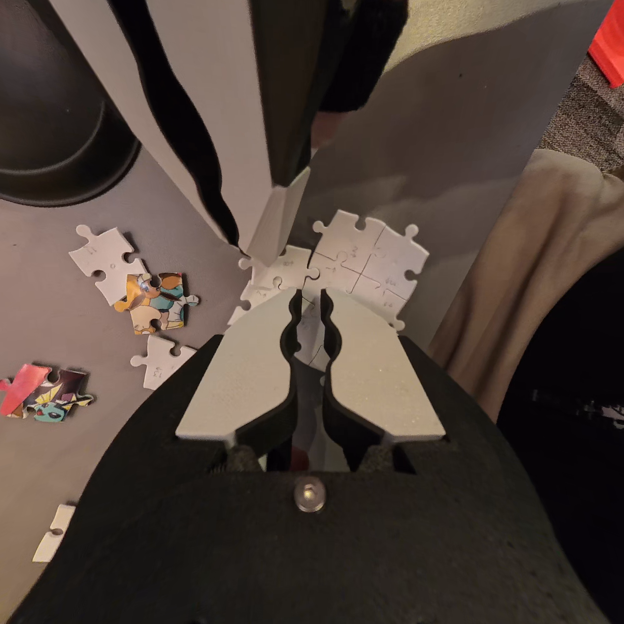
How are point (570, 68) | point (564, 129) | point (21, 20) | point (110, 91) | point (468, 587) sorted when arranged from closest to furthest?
point (468, 587) → point (110, 91) → point (21, 20) → point (570, 68) → point (564, 129)

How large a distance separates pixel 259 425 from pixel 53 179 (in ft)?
0.47

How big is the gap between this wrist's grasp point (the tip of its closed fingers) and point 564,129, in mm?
1380

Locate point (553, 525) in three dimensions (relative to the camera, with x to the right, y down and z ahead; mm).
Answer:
(132, 116, 143)

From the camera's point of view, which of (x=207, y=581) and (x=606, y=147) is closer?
(x=207, y=581)

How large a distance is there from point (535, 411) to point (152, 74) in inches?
9.41

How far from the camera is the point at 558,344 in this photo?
0.17 m

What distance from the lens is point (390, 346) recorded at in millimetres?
88

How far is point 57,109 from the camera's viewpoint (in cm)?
11.2

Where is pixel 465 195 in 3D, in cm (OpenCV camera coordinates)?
(9.4, -7.1, 16.0)

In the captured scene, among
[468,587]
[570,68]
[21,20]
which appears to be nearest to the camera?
[468,587]

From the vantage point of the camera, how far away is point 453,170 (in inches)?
6.20

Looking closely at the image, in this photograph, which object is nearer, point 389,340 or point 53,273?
point 389,340

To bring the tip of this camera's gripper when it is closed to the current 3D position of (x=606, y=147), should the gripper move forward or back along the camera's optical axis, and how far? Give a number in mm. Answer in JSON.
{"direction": "forward", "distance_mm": 851}

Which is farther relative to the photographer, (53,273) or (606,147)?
(606,147)

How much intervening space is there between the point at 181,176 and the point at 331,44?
0.218 feet

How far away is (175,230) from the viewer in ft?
0.45

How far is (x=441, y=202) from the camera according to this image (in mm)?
158

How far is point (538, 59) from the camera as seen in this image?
0.523 ft

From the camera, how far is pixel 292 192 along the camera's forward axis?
77mm

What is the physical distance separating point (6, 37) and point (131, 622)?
0.20 metres

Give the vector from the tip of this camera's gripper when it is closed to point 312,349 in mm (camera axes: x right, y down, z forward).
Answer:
(0, 32, 7)

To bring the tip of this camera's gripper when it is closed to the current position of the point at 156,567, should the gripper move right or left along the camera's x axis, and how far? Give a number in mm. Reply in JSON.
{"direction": "left", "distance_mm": 24}

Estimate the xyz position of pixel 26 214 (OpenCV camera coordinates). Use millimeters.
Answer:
(-135, -46, 124)

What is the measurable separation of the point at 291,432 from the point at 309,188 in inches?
4.87

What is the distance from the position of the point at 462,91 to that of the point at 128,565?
234 mm

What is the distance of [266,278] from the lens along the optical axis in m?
0.14
